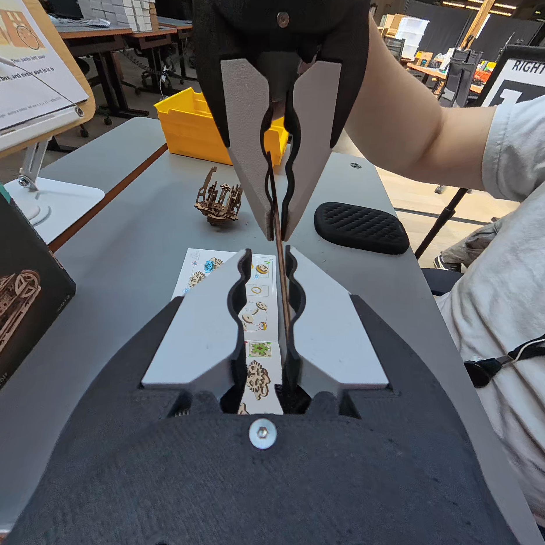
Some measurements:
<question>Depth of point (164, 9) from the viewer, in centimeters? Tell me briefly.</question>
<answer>Measured from the camera, point (164, 9) is 452.6 cm away.</answer>
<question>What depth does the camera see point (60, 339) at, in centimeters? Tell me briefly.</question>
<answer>Relative to the camera, point (60, 339) sits at a depth of 25.6 cm.</answer>
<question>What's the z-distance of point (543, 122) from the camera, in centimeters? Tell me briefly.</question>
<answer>The estimated depth of point (543, 122) from the camera is 27.0 cm.</answer>
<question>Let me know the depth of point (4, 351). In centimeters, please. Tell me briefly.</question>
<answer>Point (4, 351) is at a depth of 21.5 cm.</answer>
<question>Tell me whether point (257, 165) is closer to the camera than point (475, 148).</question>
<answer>yes</answer>
